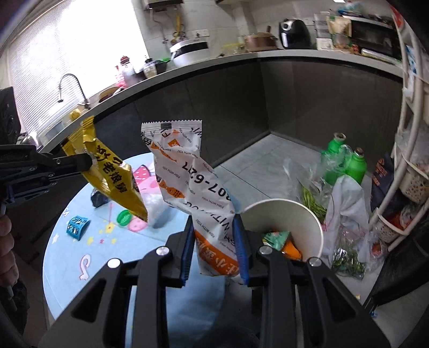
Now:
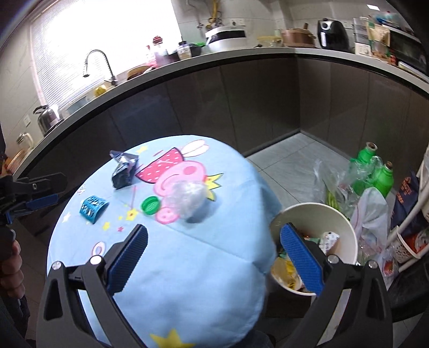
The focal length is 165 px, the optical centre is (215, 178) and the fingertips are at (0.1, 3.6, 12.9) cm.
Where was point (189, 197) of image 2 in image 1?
[151, 206]
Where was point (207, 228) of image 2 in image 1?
[169, 231]
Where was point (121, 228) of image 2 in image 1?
[102, 240]
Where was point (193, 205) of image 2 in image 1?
[156, 213]
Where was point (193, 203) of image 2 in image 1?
[155, 211]
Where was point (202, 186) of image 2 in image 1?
[161, 196]
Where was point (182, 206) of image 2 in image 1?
[148, 215]
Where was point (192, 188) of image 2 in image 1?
[153, 198]
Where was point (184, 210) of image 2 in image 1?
[149, 218]
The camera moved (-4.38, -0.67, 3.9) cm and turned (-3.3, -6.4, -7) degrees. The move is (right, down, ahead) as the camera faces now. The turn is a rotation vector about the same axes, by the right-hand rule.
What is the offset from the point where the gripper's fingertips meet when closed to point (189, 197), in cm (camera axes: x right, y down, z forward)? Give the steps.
Same point in image 1: (151, 206)
Lens distortion: too large to triangulate
Depth by eye ≈ 22.5 cm
Right of the camera = (x - centre x) × depth / focal length = (189 - 215) × 22.5 / 165 = -3.5 cm
Down from the camera = (y - centre y) × depth / focal length = (197 - 178) × 22.5 / 165 = 2.6 cm
From the fingertips = (right, down, depth) - fingertips = (-3.5, 2.6, 22.5) - (0.1, 3.6, 12.9) = (-3.6, -1.0, 9.6) cm
Between the fingers? no
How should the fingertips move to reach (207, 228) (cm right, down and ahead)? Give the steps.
Same point in image 1: (169, 231)
Lens distortion: too large to triangulate
Depth by eye ≈ 22.2 cm
Right of the camera ≈ -1.1 cm
Down from the camera ≈ 7.0 cm
From the fingertips = (right, down, depth) - fingertips = (-1.1, 7.0, 22.2) - (0.1, 3.6, 12.9) = (-1.2, 3.4, 9.3) cm
Between the fingers? no
